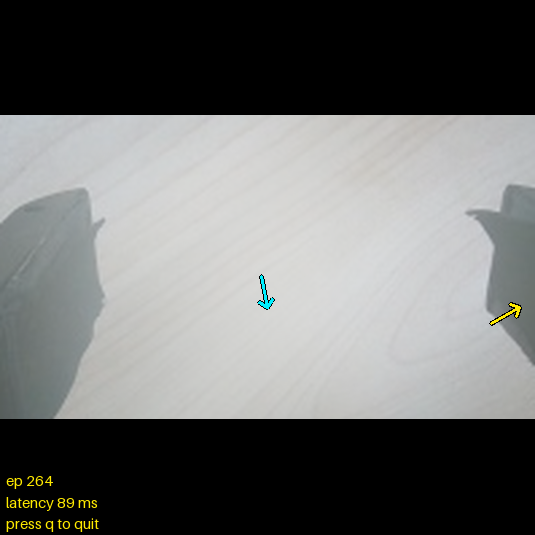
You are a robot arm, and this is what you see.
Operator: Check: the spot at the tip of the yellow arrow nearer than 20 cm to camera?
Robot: Yes.
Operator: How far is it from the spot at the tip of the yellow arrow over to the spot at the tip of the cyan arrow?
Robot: Estimated: 9.2 cm.
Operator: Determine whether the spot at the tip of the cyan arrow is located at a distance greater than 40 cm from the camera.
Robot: No.
